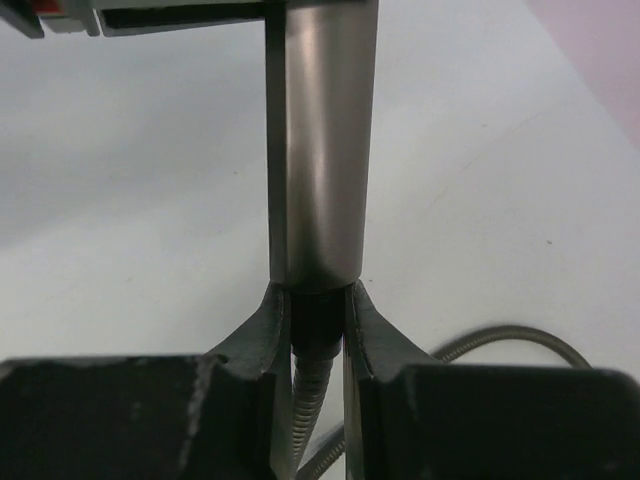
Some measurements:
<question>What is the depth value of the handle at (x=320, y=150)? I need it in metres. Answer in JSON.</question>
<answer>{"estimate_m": 0.112}</answer>
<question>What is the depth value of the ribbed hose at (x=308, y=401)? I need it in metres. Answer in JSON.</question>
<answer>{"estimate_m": 0.134}</answer>
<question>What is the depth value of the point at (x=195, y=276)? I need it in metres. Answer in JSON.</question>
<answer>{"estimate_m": 0.309}</answer>
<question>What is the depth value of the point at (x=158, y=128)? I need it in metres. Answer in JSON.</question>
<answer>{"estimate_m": 0.331}</answer>
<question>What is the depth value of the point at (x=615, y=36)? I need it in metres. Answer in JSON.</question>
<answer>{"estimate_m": 0.482}</answer>
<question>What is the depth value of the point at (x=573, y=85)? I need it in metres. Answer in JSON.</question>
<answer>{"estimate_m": 0.514}</answer>
